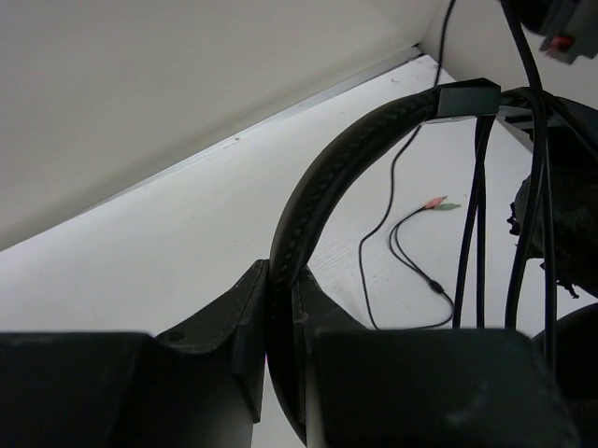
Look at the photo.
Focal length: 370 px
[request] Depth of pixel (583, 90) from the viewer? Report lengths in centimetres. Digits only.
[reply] 56.4
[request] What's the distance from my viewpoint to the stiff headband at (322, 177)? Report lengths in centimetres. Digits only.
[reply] 11.8
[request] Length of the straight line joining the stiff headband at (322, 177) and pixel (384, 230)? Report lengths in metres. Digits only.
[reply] 0.435
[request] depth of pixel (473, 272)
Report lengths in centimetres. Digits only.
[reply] 52.4
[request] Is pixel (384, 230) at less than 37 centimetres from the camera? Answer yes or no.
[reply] no
